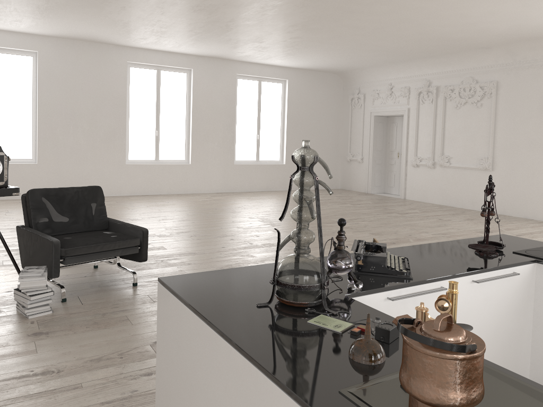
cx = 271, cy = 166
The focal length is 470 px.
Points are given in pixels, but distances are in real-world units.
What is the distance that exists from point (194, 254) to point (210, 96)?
7.72 m

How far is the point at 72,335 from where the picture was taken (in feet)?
11.8

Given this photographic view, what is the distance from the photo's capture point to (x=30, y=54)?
10.9 m

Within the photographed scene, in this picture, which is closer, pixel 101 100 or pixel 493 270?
pixel 493 270

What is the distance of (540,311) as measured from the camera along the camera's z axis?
273 centimetres

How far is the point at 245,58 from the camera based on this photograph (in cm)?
1312

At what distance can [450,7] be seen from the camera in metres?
7.71

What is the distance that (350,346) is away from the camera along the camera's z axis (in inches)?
56.5

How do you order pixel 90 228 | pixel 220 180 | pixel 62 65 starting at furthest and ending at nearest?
1. pixel 220 180
2. pixel 62 65
3. pixel 90 228

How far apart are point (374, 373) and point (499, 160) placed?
10.9 metres

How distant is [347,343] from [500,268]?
146 centimetres

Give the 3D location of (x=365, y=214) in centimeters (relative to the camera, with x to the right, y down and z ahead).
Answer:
(204, 106, 1016)

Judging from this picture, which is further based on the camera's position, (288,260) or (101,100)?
(101,100)

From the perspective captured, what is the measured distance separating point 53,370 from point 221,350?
2051 mm

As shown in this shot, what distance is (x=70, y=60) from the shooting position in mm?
11281

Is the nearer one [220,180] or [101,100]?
[101,100]

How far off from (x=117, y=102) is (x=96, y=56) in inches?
47.3

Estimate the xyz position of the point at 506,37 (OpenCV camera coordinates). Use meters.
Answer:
(4.83, -2.65, 9.64)

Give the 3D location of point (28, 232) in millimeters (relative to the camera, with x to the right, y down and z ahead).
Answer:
(-2355, 650, 4550)

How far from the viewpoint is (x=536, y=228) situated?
9.08 meters

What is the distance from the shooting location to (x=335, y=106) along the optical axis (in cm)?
1554

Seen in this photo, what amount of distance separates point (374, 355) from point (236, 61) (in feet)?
41.9

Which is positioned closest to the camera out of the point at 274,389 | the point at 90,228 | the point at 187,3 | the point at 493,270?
the point at 274,389
